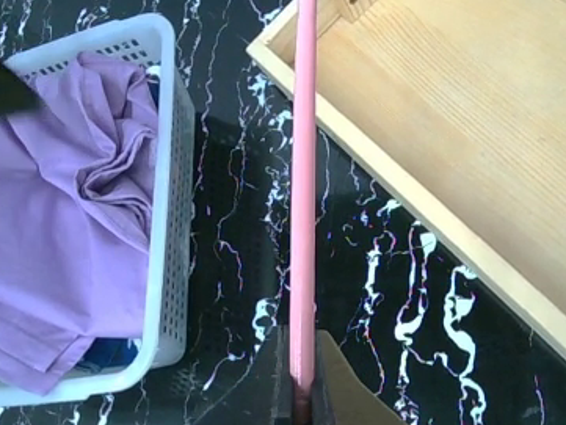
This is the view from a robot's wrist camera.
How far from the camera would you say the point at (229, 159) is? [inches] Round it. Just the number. 25
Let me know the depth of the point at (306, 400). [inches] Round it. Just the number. 4
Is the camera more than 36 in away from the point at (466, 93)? no
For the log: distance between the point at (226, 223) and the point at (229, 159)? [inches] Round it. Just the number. 3
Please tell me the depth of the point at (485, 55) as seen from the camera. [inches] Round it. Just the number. 21
